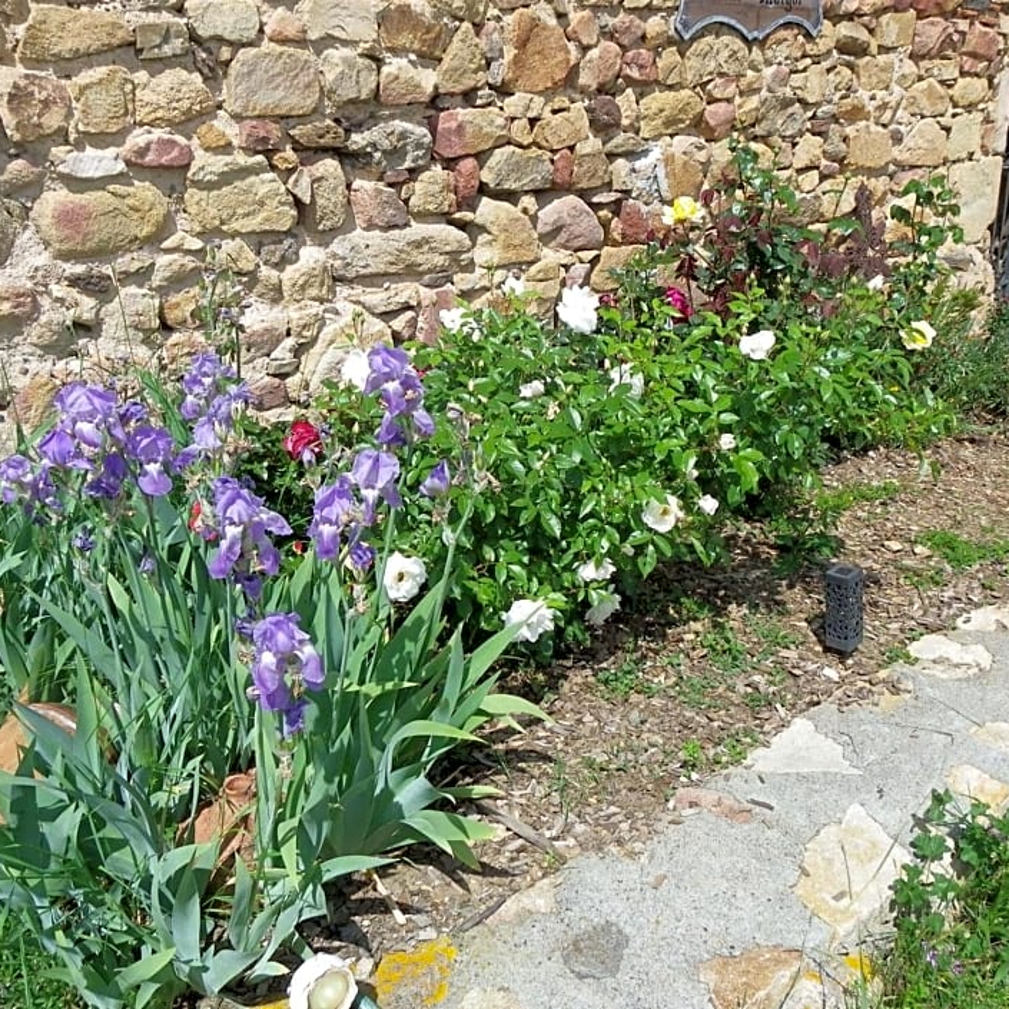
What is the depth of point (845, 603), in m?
3.096
